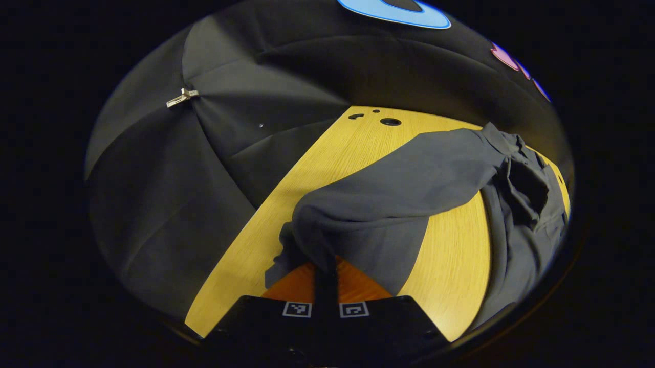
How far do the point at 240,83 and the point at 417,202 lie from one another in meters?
0.535

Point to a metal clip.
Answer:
[181,97]

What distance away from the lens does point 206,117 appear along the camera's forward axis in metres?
0.334

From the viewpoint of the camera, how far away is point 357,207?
17.3 cm

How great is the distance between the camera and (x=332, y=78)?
0.380 metres

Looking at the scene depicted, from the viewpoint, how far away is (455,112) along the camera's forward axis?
12.63 inches

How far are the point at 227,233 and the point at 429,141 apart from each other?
67.2 centimetres

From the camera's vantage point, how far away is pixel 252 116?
414 mm

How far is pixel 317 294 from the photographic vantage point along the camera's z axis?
0.079m

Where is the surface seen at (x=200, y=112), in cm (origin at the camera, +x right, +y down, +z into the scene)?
(-35.9, -24.6, 31.5)

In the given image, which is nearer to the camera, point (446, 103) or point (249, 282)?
point (249, 282)

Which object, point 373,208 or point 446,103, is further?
point 446,103

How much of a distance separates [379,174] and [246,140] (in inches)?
16.30

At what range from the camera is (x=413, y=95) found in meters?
0.348

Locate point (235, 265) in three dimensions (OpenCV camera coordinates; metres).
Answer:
(-0.111, 0.107, 0.155)

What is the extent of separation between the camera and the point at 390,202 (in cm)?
17.7

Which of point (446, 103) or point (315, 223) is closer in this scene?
point (315, 223)

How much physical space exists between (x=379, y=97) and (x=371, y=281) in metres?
0.514
